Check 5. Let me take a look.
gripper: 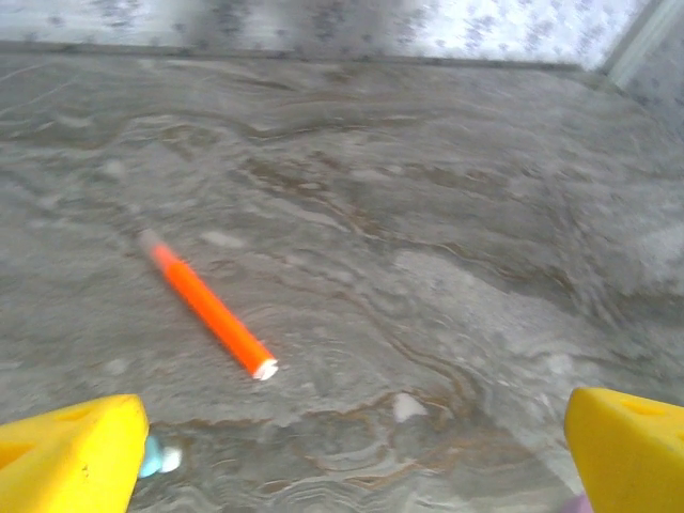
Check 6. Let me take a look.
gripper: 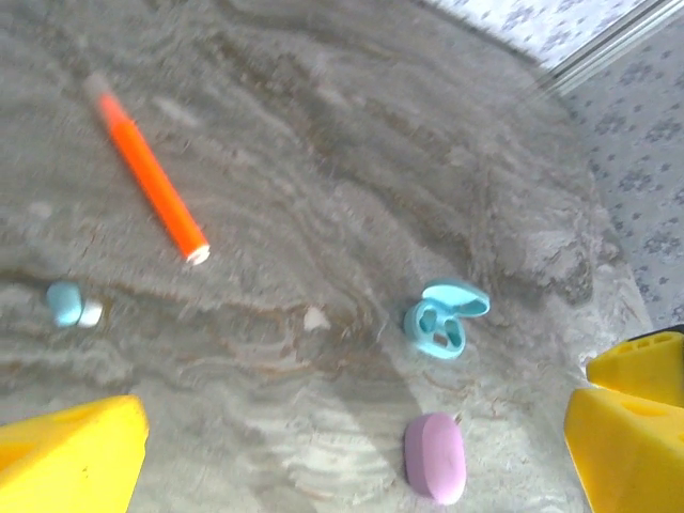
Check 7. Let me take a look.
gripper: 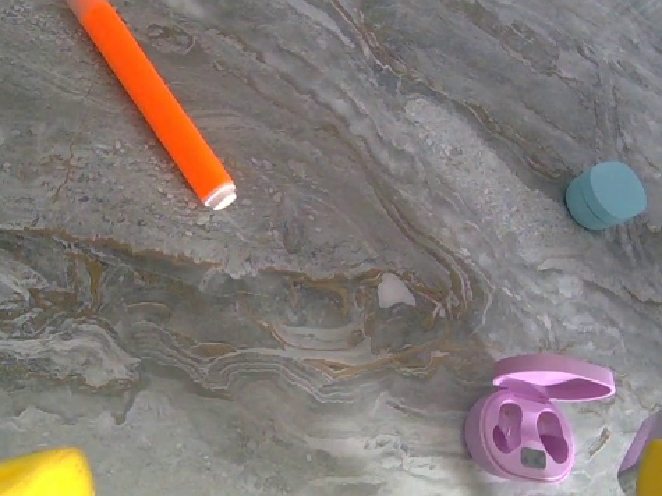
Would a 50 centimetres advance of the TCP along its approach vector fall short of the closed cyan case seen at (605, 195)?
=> no
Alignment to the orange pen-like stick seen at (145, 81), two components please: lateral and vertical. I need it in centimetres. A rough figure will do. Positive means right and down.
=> -9, -4
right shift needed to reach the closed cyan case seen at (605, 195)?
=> yes
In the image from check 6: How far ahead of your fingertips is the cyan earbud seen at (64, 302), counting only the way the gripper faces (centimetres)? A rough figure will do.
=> 11
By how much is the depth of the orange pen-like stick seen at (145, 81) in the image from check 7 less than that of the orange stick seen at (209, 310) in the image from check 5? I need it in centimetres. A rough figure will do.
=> 4
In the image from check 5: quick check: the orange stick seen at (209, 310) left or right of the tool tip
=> left
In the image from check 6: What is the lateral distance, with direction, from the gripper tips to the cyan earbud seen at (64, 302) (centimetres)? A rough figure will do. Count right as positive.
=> -15
